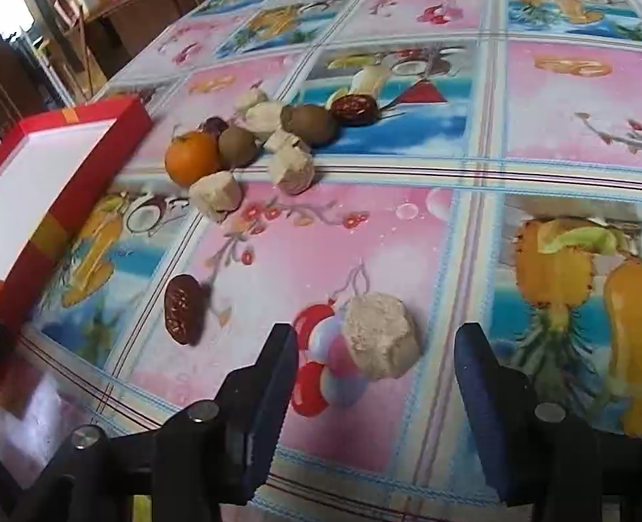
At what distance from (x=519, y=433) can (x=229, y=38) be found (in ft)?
1.51

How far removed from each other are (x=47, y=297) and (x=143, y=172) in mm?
114

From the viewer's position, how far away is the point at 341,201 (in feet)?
0.64

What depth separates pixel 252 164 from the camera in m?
0.24

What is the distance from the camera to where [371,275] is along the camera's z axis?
16.5cm

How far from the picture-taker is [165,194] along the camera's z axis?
249 millimetres

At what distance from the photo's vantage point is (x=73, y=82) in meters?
1.89

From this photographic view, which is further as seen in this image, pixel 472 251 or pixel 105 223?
pixel 105 223

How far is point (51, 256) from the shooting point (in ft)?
0.81

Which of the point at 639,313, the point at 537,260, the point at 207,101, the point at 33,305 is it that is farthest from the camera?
the point at 207,101

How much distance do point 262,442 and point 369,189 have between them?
0.462ft

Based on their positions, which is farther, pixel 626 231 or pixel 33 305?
pixel 33 305

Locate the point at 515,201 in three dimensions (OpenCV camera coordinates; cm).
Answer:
(8.4, -2.5, 16.3)

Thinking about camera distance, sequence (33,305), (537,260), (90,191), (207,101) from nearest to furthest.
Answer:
(537,260) < (33,305) < (90,191) < (207,101)

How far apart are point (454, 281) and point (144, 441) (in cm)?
12.1

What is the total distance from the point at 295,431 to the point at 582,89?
234mm

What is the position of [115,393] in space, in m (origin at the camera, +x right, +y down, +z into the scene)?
(-0.098, 0.063, 0.170)

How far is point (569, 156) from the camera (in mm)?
167

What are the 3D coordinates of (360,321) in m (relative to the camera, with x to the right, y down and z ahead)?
(0.013, 0.020, 0.134)

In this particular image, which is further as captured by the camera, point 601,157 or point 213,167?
point 213,167

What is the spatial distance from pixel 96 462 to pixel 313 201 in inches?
6.26

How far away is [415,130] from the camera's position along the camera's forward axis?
0.21 metres

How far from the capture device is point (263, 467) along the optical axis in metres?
0.08
